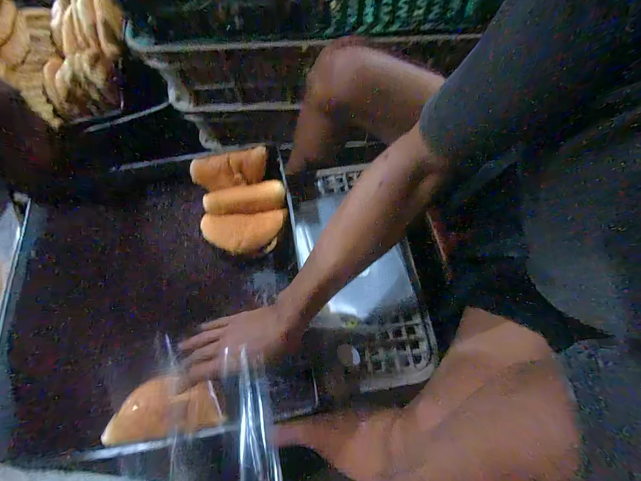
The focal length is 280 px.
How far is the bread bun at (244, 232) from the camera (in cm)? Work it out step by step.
Opposite edges: (200, 226), (285, 220)
True size ≈ 15.3 cm
Size in the image = sqrt((285 - 200)^2 + (226 - 220)^2) = 85 px
Depth = focal length * true size / size in the image = 280 * 15.3 / 85 = 50.4 cm
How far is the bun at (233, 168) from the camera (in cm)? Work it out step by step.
Opposite edges: (189, 174), (267, 159)
True size ≈ 14.9 cm
Size in the image = sqrt((267 - 189)^2 + (174 - 159)^2) = 79 px
Depth = focal length * true size / size in the image = 280 * 14.9 / 79 = 52.8 cm
